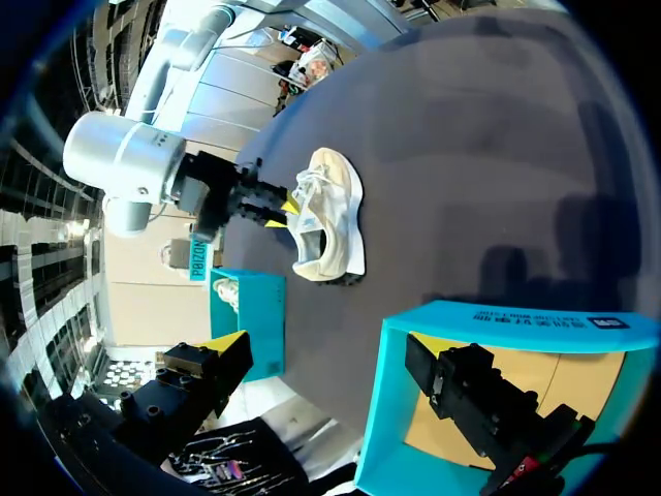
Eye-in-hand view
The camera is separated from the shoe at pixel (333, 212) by 36.6 cm.
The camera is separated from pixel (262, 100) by 221.4 cm.
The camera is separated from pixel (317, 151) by 43.0 cm.
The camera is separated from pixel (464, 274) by 26.5 cm.
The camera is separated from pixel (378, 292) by 37.3 cm.
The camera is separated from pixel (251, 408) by 274.3 cm.
